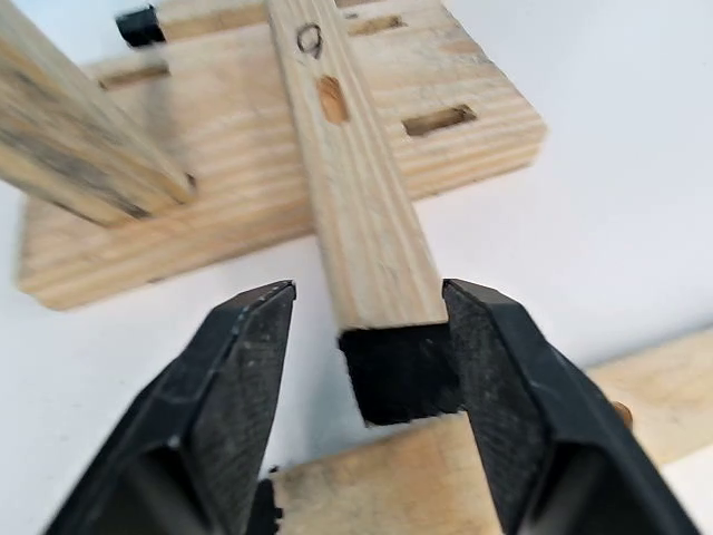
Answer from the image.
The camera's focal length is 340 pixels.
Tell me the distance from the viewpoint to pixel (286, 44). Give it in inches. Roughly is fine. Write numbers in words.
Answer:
Seven inches
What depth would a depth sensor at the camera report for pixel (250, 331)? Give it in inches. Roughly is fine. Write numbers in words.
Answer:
Three inches
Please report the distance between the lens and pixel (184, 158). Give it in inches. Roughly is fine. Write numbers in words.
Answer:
Six inches
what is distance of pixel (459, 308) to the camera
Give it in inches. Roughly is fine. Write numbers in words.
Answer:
Three inches
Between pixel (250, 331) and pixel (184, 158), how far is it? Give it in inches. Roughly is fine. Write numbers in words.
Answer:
Five inches
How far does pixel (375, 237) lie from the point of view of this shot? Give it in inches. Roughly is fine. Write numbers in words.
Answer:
Five inches
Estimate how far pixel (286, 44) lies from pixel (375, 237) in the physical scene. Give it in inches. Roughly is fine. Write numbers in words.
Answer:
Five inches
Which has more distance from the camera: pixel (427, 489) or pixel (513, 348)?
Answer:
Pixel (427, 489)
